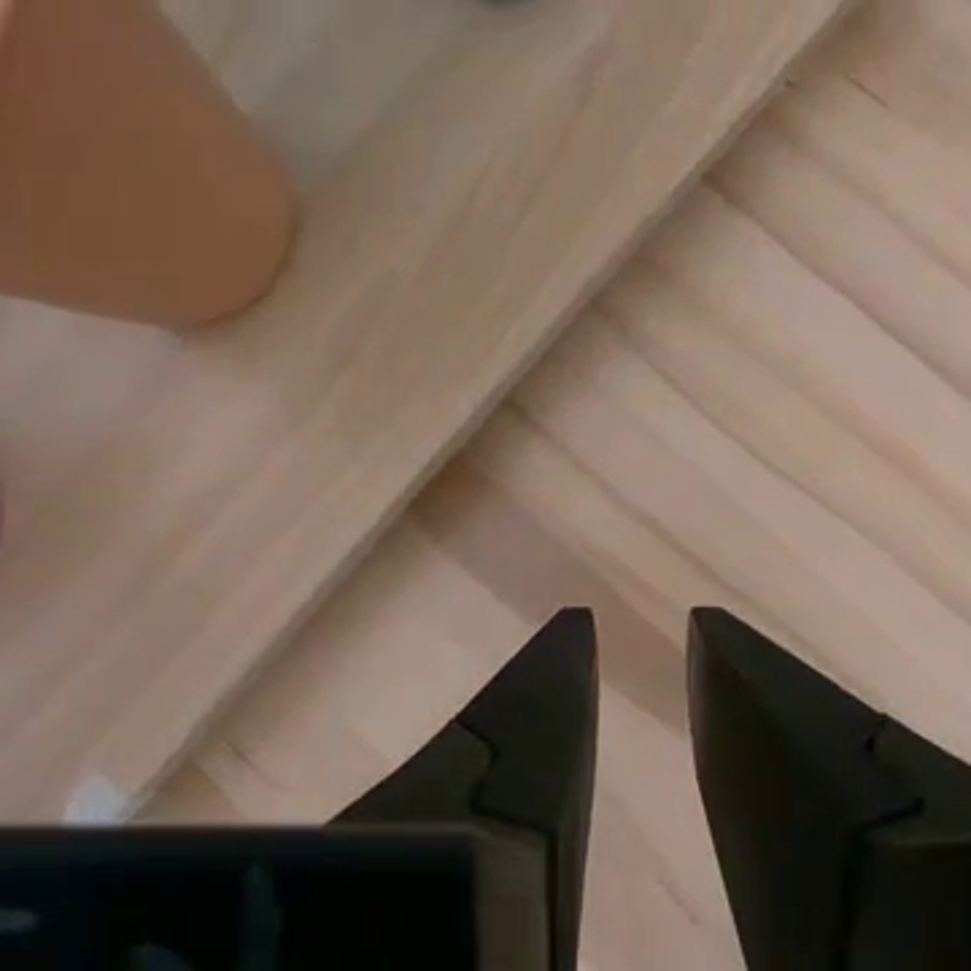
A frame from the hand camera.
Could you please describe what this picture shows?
A close-up view past two dark gripper jaws shows a wooden board lying diagonally on a striped wooden surface, with a smooth orange-brown object at the upper left.
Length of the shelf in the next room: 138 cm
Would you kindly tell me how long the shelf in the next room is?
138 cm
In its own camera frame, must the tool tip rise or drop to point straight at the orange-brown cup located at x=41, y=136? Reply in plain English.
To aim directly at the orange-brown cup located at x=41, y=136, the end effector must shift, in its own camera frame, up.
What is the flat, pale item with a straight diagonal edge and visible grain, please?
A wooden board
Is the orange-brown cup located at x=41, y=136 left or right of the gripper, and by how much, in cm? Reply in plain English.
To line the gripper up with the orange-brown cup located at x=41, y=136, it needs to move 9.8cm left.
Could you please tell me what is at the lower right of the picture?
A dark gripper's jaws
